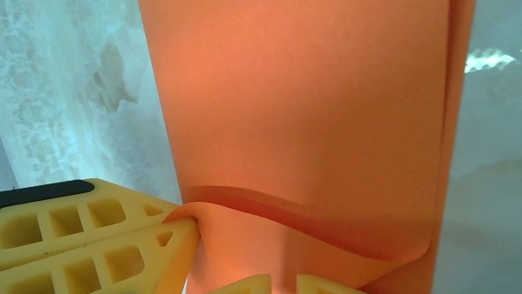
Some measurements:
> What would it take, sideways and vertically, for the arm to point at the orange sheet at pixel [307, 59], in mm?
4 mm to the right and 59 mm up.
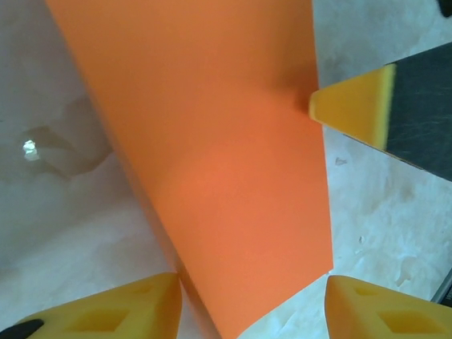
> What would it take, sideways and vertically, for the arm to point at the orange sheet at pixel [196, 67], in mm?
26 mm to the left and 53 mm up.
